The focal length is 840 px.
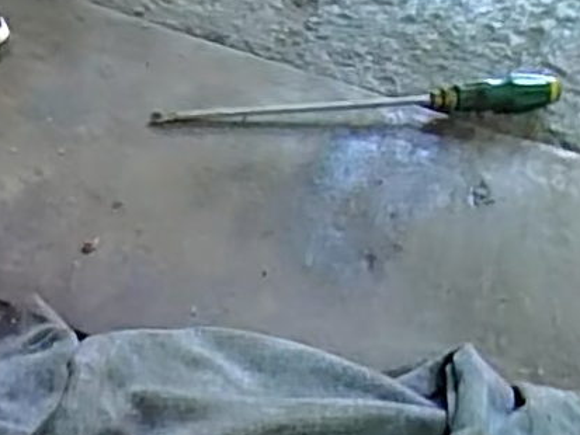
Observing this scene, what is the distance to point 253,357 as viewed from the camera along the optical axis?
21.66 inches

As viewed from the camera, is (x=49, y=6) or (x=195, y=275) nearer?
(x=195, y=275)

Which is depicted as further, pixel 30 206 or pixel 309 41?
pixel 309 41

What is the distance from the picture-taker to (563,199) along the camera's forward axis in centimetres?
72.2

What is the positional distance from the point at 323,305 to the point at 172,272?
0.387 feet

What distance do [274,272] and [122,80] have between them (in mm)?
270

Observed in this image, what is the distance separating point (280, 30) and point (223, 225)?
0.296 meters

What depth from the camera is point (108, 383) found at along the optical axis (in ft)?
1.565

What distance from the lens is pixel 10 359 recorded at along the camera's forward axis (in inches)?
21.68

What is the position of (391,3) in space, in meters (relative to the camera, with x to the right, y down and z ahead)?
(0.110, -0.234, 0.908)

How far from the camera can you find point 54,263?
631 millimetres

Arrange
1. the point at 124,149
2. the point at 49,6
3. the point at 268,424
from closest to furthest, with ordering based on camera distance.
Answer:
1. the point at 268,424
2. the point at 124,149
3. the point at 49,6

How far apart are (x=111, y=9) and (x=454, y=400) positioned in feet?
1.892

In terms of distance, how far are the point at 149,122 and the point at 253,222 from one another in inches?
6.07

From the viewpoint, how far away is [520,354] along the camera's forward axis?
0.607m

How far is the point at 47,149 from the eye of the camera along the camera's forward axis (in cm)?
71.2

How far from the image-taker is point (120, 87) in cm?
77.8

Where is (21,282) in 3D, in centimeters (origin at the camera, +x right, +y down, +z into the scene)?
(-19.7, 4.8, 61.7)

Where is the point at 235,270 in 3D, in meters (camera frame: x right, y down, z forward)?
(-0.042, 0.040, 0.638)

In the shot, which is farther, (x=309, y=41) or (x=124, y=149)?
(x=309, y=41)

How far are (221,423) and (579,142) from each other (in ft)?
1.609

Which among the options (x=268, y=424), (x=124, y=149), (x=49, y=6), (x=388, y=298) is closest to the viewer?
(x=268, y=424)

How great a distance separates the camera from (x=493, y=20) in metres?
0.897
